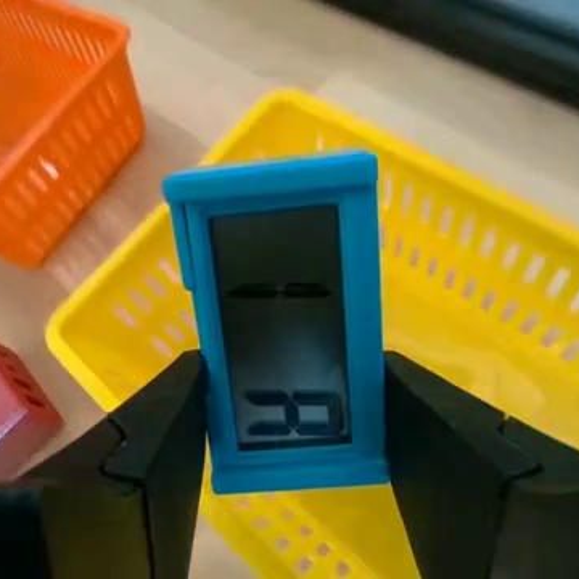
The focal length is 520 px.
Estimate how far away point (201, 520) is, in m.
0.18
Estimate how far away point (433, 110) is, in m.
0.22
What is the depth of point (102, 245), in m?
0.24
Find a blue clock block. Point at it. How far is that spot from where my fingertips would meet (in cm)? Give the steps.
Where the fingertips would meet: pixel (297, 375), depth ~ 10.9 cm
Blue clock block: pixel (275, 217), depth ~ 8.7 cm
Ahead = object depth - fingertip depth = 8.7 - 10.9 = -2.2 cm
Right of the fingertips ~ -0.6 cm
Down from the fingertips ~ -3.0 cm
Distance = sqrt(ahead**2 + right**2 + down**2) = sqrt((-2.2)**2 + (-0.6)**2 + (-3.0)**2) = 3.8 cm
